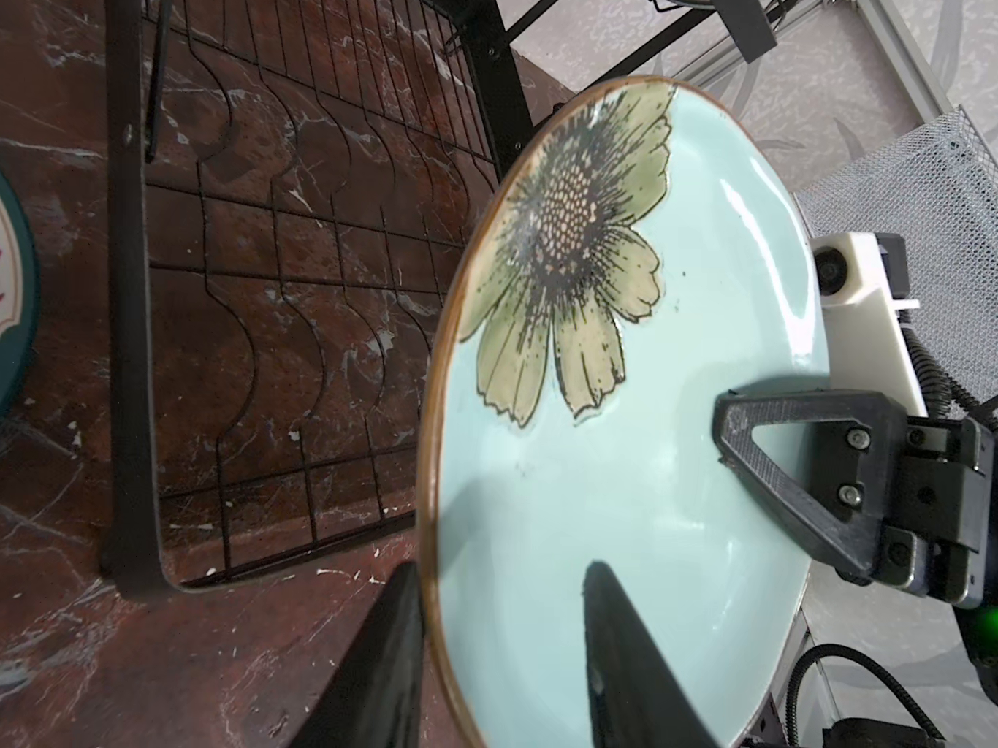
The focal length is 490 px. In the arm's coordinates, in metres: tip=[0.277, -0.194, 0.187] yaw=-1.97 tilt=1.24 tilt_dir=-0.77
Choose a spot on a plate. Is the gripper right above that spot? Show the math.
Plate: at (633, 299)
Where the gripper would land: (480, 593)
Error right in the image ≈ 0.040 m
Error up in the image ≈ 0.079 m
Image right, in the arm's axes = (cos(yaw), sin(yaw)) = (cos(-1.97), sin(-1.97)) = (-0.389, -0.921)
Image up, in the arm's axes = (-sin(yaw), cos(yaw)) = (0.921, -0.389)
Move = error right * image right + error up * image up = 0.040 * (-0.389, -0.921) + 0.079 * (0.921, -0.389) = (0.057, -0.068) m
Goal = tip + move = (0.277, -0.194) + (0.057, -0.068) = (0.334, -0.262) m
Length of the move = sqrt(0.057^2 + (-0.068)^2) = 0.089 m
Lined up (within 0.02 m)? 0.089 >= 0.02, so no
